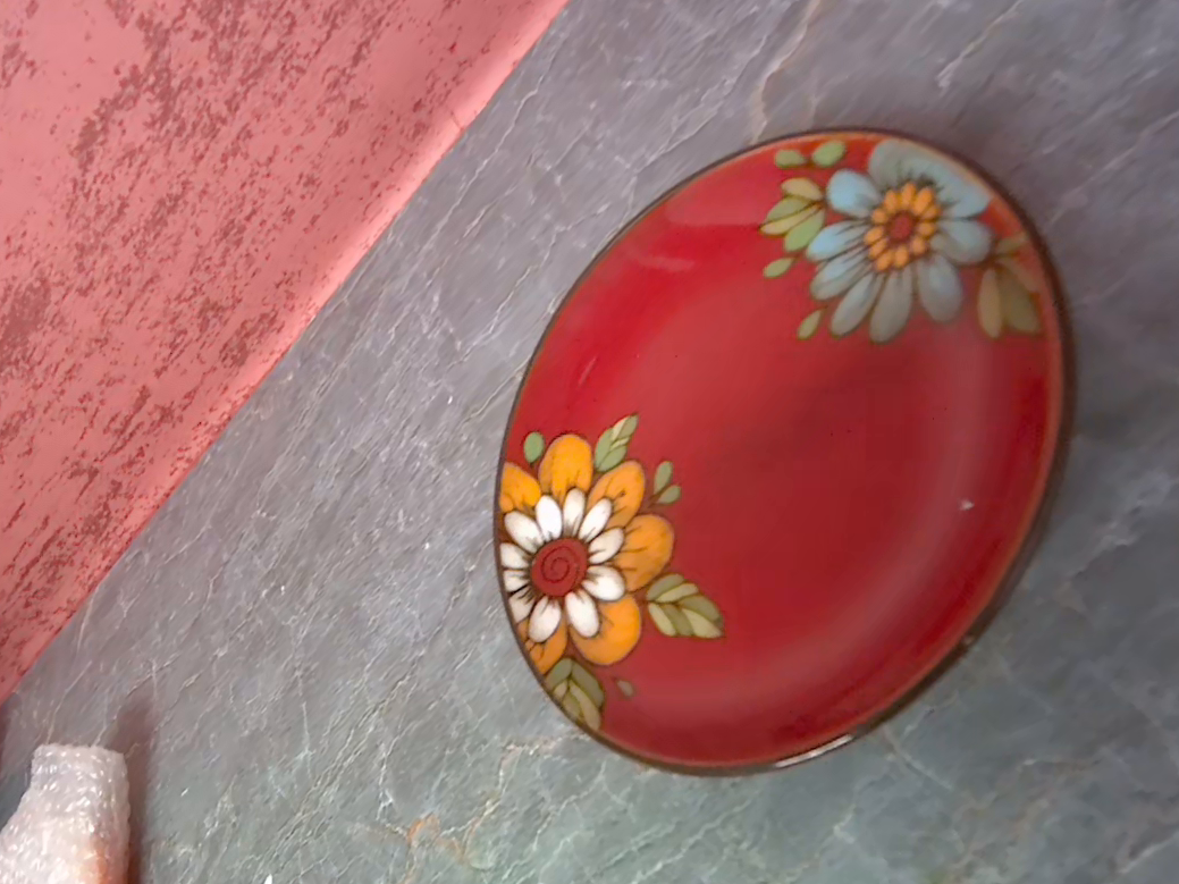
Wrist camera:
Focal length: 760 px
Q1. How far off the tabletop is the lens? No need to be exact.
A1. 19 cm

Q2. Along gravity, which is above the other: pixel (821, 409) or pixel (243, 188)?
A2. Pixel (243, 188)

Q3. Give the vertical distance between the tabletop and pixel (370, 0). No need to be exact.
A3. 6 cm

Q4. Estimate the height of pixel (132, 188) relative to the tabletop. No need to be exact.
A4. 11 cm

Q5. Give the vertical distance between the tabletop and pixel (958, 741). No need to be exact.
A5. 0 cm

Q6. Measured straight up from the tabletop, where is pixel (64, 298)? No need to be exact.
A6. 11 cm

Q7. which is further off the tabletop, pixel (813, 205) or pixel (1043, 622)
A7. Pixel (813, 205)

